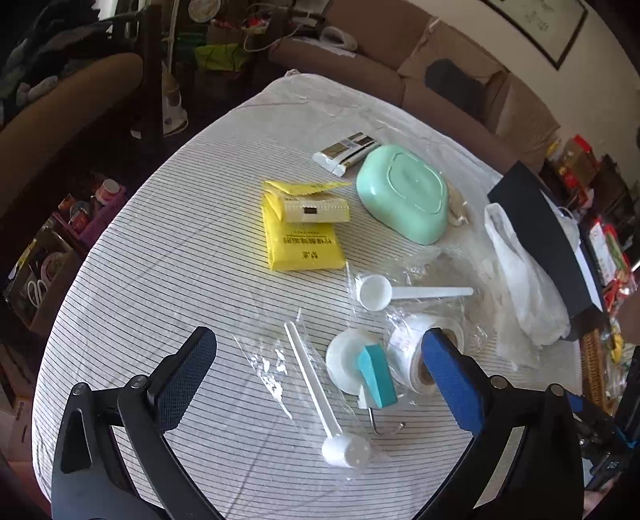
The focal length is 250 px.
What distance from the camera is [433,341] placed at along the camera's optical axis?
99 millimetres

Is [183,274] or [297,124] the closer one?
[183,274]

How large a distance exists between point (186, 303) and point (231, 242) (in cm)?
6.3

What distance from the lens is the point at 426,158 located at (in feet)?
1.350

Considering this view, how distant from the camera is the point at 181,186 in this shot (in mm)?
208

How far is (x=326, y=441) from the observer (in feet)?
0.437

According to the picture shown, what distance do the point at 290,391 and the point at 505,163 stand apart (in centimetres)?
134.8

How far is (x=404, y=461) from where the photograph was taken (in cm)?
13.7

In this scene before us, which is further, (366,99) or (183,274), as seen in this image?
(366,99)

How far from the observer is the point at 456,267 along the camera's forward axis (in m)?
0.227

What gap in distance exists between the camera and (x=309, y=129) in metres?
0.331

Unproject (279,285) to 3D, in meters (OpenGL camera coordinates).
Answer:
(-0.030, -0.019, -0.188)

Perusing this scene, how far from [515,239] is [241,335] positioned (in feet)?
1.104

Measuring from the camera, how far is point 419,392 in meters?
0.146

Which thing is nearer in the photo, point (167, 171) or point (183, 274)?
point (183, 274)

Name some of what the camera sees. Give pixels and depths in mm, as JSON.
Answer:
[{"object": "striped tablecloth", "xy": [168, 280], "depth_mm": 160}, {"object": "mint green lidded box", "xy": [402, 192], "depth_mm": 256}, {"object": "teal clip", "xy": [374, 372], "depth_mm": 141}, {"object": "yellow packet", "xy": [304, 244], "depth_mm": 188}, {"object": "tube", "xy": [348, 154], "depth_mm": 299}, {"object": "white scoop", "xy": [374, 294], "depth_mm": 178}]

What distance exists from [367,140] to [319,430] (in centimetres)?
36.9

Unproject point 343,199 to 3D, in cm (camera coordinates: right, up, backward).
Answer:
(2.1, 5.1, -20.3)
